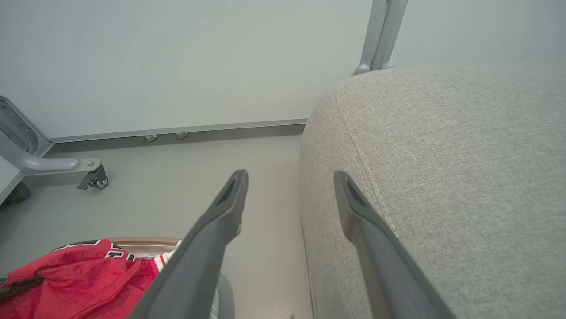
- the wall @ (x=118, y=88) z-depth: 549 millimeters.
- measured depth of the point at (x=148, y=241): 343 millimeters.
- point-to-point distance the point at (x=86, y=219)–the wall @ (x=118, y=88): 345 millimeters.
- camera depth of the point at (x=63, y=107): 568 millimeters.
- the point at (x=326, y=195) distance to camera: 233 millimeters.
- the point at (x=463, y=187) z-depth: 155 millimeters.
